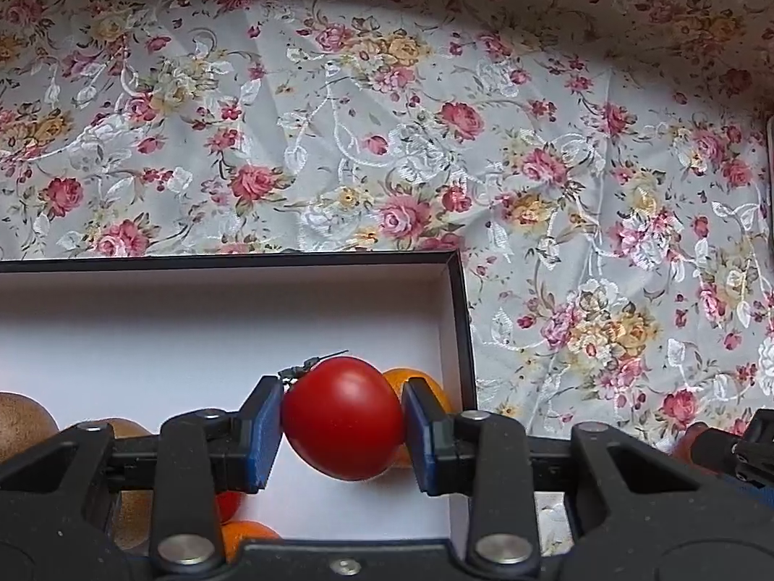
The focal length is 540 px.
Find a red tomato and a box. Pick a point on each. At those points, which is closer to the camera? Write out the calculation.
Red tomato: at (342, 418), depth ≈ 12.4 cm
Box: at (169, 298), depth ≈ 25.0 cm
Depths: 12.4 < 25.0
Closer to the camera: red tomato
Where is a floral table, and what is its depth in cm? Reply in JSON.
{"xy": [342, 139], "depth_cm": 28.8}
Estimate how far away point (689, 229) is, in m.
0.280
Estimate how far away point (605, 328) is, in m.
0.258
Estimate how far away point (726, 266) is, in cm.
27.3
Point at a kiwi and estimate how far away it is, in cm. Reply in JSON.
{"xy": [5, 432], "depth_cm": 18.5}
